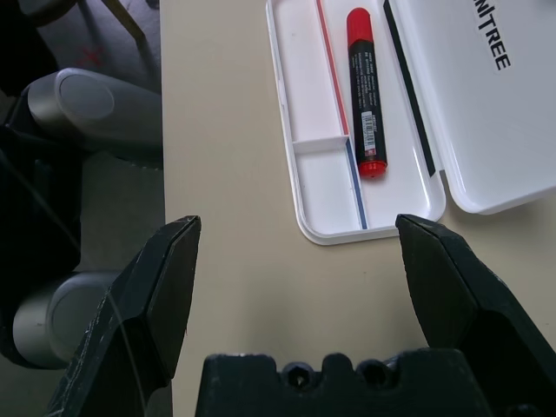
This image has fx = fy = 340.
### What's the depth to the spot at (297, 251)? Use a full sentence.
The camera is separated from the spot at (297, 251) by 0.208 m.

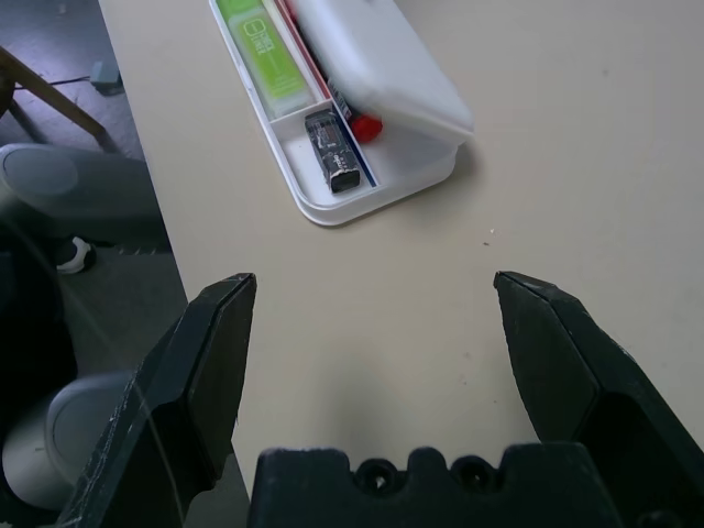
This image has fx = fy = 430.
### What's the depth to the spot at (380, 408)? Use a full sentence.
The camera is separated from the spot at (380, 408) by 0.186 m.

